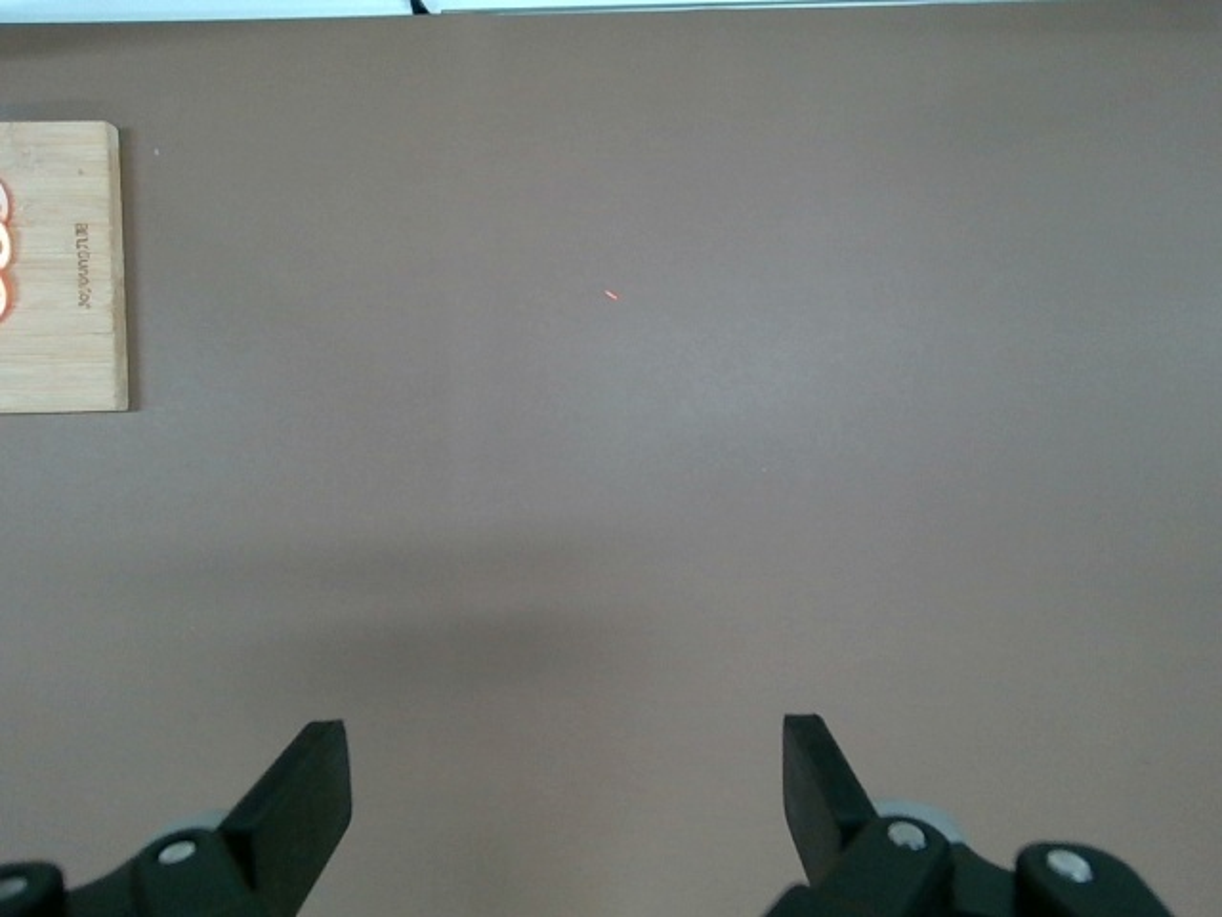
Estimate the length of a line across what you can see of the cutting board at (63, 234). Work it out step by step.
Actual size ≈ 23.8 cm
Edge pixels: (63, 123), (63, 411)
Size in the image = 411 - 123 = 288 px
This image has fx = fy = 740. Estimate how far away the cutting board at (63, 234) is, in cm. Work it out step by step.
Depth = focal length * actual size / size in the image = 740 * 23.8 / 288 = 61.2 cm
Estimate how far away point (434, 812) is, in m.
0.64
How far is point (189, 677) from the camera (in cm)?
63.5
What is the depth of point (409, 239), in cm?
62.5
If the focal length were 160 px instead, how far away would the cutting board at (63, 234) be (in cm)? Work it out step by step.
Depth = focal length * actual size / size in the image = 160 * 23.8 / 288 = 13.2 cm
